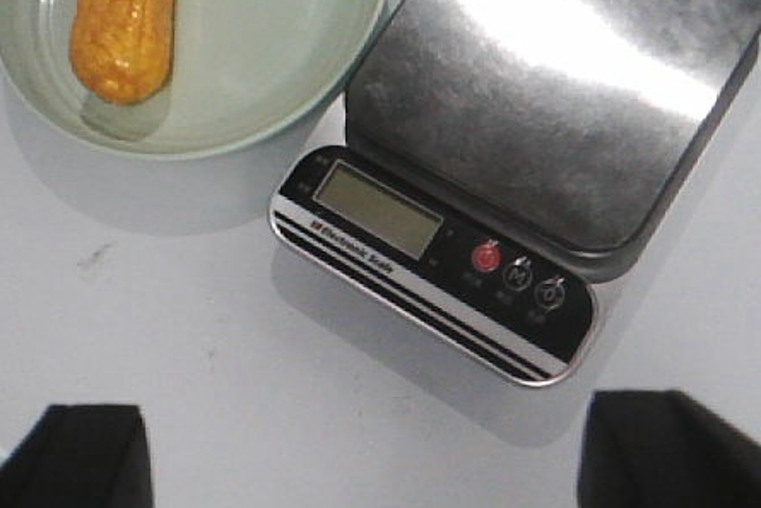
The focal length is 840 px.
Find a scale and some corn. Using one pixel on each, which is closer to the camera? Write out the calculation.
Scale: pixel (496, 163), depth ≈ 34.3 cm
Corn: pixel (120, 35), depth ≈ 37.9 cm
Compare the depths: 34.3 < 37.9
Closer to the camera: scale
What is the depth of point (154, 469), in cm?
36.0
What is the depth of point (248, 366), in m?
0.37
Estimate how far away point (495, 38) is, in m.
0.36
